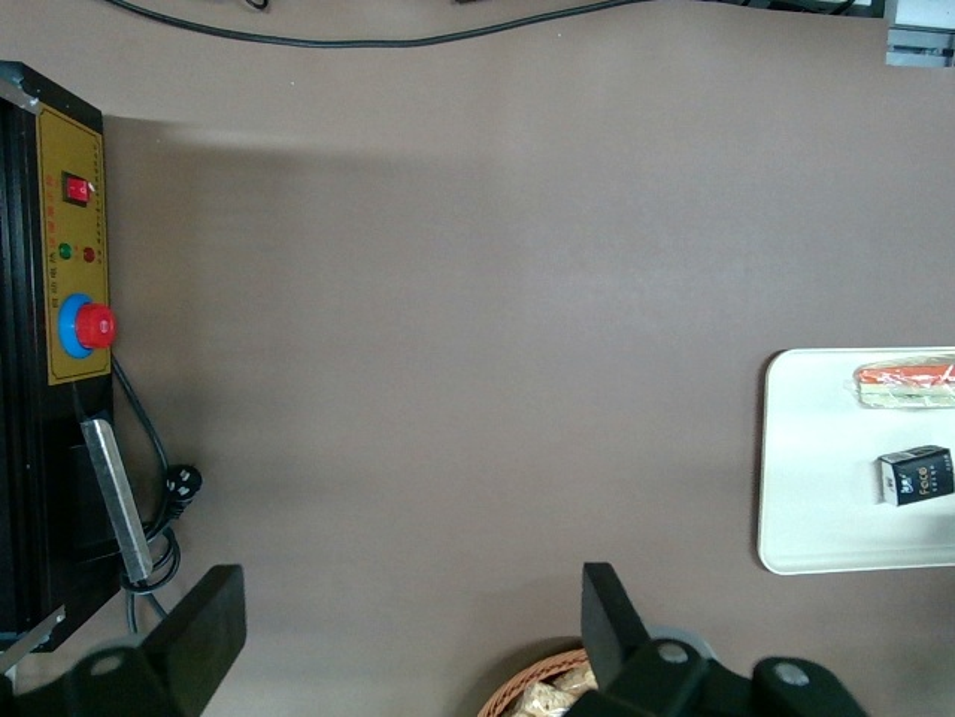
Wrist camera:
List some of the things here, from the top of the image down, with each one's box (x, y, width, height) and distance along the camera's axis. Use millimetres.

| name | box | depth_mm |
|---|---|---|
| black control box | [0, 61, 121, 589] | 456 |
| white tray | [758, 347, 197, 227] | 659 |
| wrapped snack | [854, 354, 101, 54] | 638 |
| small black box | [877, 445, 78, 61] | 640 |
| wicker basket | [478, 648, 110, 69] | 612 |
| wrapped snack | [554, 663, 43, 35] | 612 |

